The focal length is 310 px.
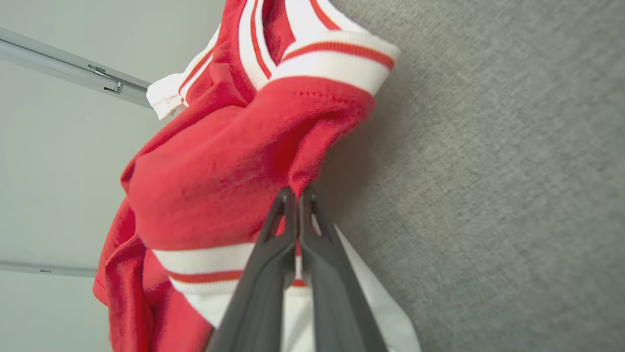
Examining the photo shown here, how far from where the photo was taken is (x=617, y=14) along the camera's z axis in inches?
3.04

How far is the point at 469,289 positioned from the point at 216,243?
79mm

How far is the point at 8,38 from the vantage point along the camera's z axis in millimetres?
480

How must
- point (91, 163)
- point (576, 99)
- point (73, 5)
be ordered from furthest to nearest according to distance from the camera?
point (91, 163), point (73, 5), point (576, 99)

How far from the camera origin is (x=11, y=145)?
60.8 cm

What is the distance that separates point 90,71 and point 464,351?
2.346ft

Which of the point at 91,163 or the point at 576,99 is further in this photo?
the point at 91,163

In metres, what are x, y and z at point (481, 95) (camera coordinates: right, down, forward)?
(0.050, -0.024, 0.095)

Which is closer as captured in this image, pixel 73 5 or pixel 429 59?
pixel 429 59

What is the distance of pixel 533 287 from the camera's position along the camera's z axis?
3.34 inches

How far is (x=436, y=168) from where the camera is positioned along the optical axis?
10.2cm

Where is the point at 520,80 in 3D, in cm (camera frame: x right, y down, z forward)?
(5.7, -2.6, 8.9)

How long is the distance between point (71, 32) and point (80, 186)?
15.39 inches

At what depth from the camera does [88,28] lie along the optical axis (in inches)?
20.38

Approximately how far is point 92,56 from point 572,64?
2.308 feet

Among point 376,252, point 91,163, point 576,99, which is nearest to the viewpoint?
point 576,99

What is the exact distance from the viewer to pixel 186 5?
55.6 centimetres

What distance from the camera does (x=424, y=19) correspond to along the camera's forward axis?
0.361ft

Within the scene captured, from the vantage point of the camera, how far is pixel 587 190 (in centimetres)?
7.9

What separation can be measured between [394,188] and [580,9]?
6.8cm

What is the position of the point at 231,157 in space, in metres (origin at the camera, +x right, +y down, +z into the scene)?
(-0.026, -0.006, 0.097)
